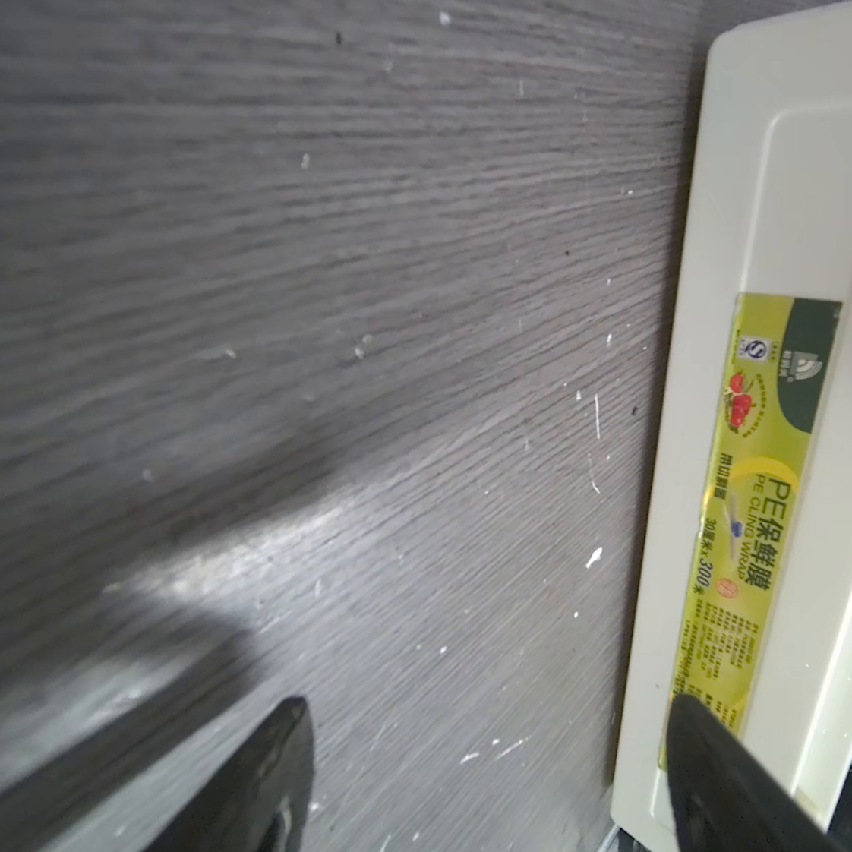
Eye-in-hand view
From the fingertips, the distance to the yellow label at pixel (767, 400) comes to 4.9in.
